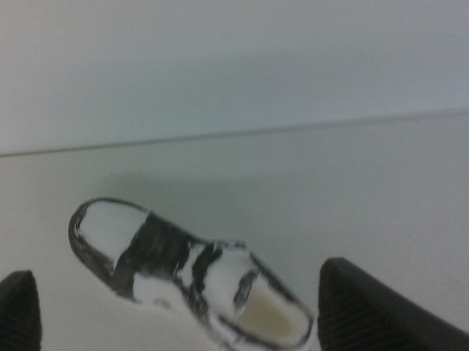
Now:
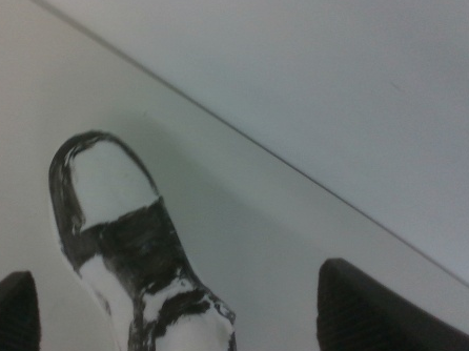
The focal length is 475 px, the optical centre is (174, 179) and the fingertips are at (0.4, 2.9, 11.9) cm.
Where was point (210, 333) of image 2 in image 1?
[233, 264]
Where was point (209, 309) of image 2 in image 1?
[223, 250]
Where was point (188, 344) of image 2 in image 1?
[223, 280]
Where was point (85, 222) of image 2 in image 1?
[113, 261]
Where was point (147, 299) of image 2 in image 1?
[180, 274]
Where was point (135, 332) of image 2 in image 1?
[187, 300]
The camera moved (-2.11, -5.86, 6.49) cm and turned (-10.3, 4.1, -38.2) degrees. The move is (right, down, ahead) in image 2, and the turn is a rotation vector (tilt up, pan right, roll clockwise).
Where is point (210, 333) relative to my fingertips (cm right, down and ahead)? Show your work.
Same point in image 1: (233, 264)
Lens distortion: small
Corrected for the turn = (233, 264) rotated by (10.3, -4.1, 38.2) degrees = (164, 191)
Shift in y = 191 − 333 = -142 px
Pixels from centre = 191 − 179 = 12 px
Depth = (focal length × move down − pixels from centre × move ahead) ÷ shift = (475 × (-5.86) − 12 × 6.49) ÷ (-142) = (-2783.5 − 77.88) ÷ (-142) = -2861.38 ÷ (-142) = 20.2 cm
Right of the camera = (x − centre x) × depth ÷ focal length = (210 − 174) × 20.2 ÷ 475 = 1.5 cm
Down from the camera = (y − centre y) × depth ÷ focal length = (333 − 179) × 20.2 ÷ 475 = 6.5 cm
From the fingertips = (right, down, depth) − fingertips = (1.5, 6.5, 20.2) − (0.4, 2.9, 11.9) = (1.1, 3.6, 8.3) cm
If I closed now, would that point be between the fingertips? no
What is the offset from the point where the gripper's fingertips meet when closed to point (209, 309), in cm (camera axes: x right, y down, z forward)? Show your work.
Same point in image 1: (223, 250)
Lens distortion: small
Corrected for the turn = (223, 250) rotated by (10.3, -4.1, 38.2) degrees = (165, 174)
Shift in y = 174 − 309 = -135 px
Pixels from centre = 174 − 179 = -5 px
Depth = (focal length × move down − pixels from centre × move ahead) ÷ shift = (475 × (-5.86) − (-5) × 6.49) ÷ (-135) = (-2783.5 − (-32.45)) ÷ (-135) = -2751.05 ÷ (-135) = 20.4 cm
Right of the camera = (x − centre x) × depth ÷ focal length = (209 − 174) × 20.4 ÷ 475 = 1.5 cm
Down from the camera = (y − centre y) × depth ÷ focal length = (309 − 179) × 20.4 ÷ 475 = 5.6 cm
From the fingertips = (right, down, depth) − fingertips = (1.5, 5.6, 20.4) − (0.4, 2.9, 11.9) = (1.1, 2.7, 8.5) cm
If I closed now, would that point be between the fingertips? no
